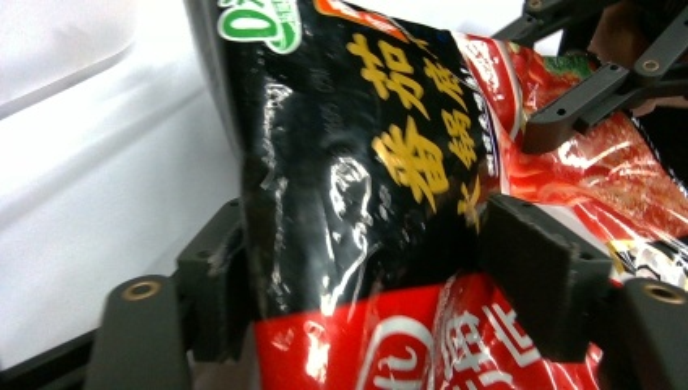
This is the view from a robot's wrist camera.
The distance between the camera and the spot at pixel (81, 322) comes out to 8.4 cm.
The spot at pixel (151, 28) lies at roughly 14.5 cm from the camera.
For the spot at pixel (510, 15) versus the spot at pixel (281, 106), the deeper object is the spot at pixel (510, 15).
